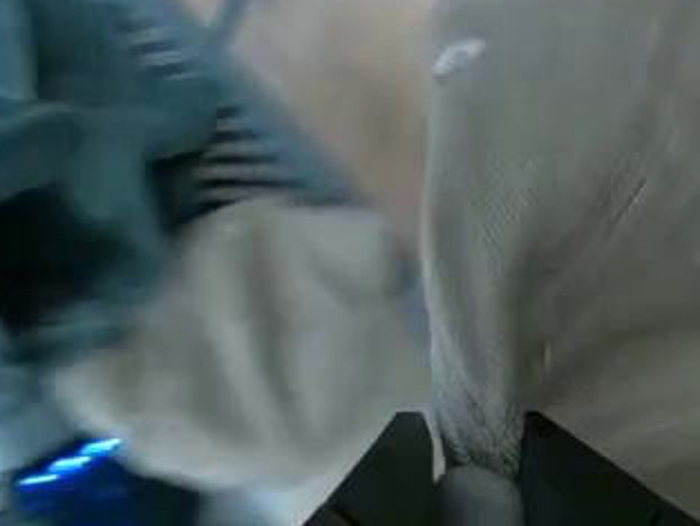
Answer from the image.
Q1. For this image, is the point at <345, 493> less than 10 cm away from the camera?
A1. Yes

Q2. Estimate depth: the point at <90, 213>. Give it in cm.
A2. 31.7

Q3. Estimate how far from the lens the point at <12, 25> is. Give it in cm.
A3. 34.3

Q4. The point at <300, 240> is how far from the camera in cm?
A4. 31.1

Q5. What's the camera's distance to the point at <334, 354> in cm?
A5. 30.6

Q6. what depth is the point at <513, 489> at
Give it in cm.
A6. 9.4

Q7. Find the real distance, not the image one, between the point at <345, 493> and the point at <334, 354>. Give it in cm.
A7. 23.0

